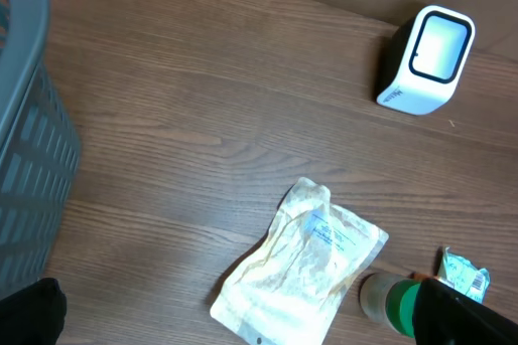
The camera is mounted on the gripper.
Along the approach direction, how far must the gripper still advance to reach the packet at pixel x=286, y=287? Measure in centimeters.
Approximately 24.3 cm.
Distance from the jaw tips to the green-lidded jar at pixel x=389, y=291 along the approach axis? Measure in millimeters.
Approximately 220 mm.
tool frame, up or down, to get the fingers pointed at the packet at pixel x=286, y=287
Down.
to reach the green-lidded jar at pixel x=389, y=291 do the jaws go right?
Yes.
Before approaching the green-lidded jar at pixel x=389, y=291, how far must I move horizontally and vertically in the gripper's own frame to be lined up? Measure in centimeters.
Right by 19.7 cm / down by 21.5 cm.
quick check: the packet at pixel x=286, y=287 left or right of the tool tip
Right.
